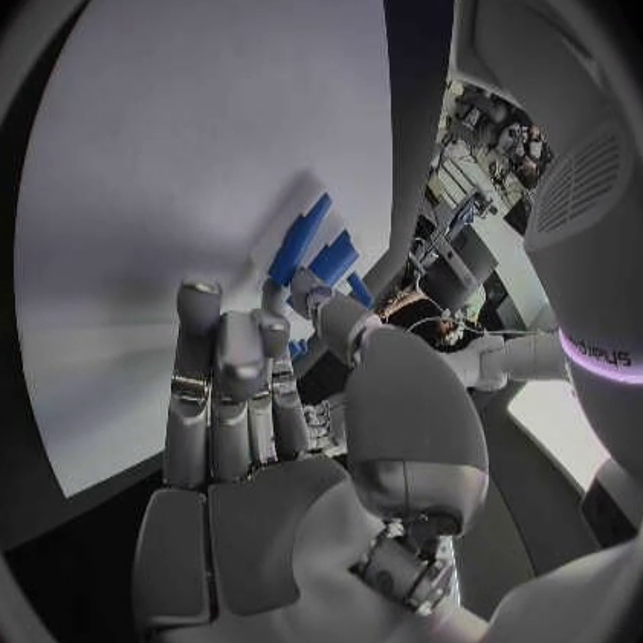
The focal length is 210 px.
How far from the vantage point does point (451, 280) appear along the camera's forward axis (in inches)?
46.17

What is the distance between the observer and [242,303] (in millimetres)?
143

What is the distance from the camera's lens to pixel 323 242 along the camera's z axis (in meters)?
0.163

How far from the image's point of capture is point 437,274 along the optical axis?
1211mm

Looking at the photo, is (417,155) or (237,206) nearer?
(237,206)

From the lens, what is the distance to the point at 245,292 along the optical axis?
0.138 metres

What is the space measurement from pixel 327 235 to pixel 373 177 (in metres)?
0.054

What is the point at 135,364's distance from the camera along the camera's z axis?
0.304ft

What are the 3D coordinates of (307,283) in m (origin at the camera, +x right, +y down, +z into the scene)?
(-0.008, -0.018, 0.121)

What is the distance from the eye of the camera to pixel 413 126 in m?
0.136

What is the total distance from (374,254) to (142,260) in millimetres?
294

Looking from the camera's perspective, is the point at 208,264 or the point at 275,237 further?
the point at 275,237

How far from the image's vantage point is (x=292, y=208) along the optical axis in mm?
113

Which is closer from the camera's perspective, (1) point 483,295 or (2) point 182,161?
(2) point 182,161

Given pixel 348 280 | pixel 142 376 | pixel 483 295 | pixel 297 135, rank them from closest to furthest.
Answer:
pixel 297 135
pixel 142 376
pixel 348 280
pixel 483 295

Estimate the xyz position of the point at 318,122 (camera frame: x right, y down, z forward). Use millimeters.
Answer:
(-1, -76, 82)

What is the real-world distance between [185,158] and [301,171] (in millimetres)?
60

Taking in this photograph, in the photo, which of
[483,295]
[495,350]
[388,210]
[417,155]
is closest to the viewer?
[417,155]

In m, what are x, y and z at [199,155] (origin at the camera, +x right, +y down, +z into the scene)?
(-0.043, -0.049, 0.057)

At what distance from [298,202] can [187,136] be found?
0.234ft

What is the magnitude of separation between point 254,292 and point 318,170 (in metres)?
0.081

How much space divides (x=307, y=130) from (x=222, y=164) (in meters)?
0.042

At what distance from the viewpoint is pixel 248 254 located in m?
0.114
